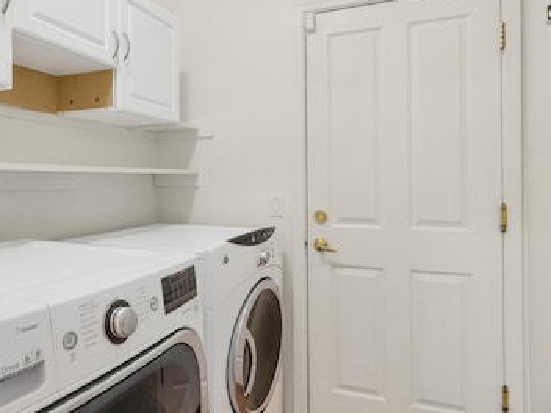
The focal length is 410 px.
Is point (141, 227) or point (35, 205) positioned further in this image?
point (141, 227)

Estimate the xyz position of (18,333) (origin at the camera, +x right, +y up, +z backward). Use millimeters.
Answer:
(-420, -205, -653)

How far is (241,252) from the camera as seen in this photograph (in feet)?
5.02

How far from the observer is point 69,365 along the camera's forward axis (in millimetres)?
741

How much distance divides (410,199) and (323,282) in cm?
59

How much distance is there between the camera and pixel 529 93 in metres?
1.73

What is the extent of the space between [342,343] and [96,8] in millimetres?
1857

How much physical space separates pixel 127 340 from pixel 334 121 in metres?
1.51

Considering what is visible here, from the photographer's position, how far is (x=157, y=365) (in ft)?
3.29

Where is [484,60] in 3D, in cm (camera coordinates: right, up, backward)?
(90, 65, -183)

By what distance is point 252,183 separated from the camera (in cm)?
222

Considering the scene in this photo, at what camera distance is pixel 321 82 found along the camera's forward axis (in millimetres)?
2061

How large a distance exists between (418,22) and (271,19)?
73cm

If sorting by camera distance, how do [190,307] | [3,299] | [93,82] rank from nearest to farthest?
[3,299] < [190,307] < [93,82]

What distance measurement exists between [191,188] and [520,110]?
64.4 inches

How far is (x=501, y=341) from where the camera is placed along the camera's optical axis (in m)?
1.90

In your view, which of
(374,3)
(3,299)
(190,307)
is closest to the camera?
(3,299)

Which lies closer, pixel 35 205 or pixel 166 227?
pixel 35 205

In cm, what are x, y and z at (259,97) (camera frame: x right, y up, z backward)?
(-10, 59, -218)

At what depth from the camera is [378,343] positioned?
207cm

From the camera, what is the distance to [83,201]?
1914mm

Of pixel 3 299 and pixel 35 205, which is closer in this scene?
pixel 3 299

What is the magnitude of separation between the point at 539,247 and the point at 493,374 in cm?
62
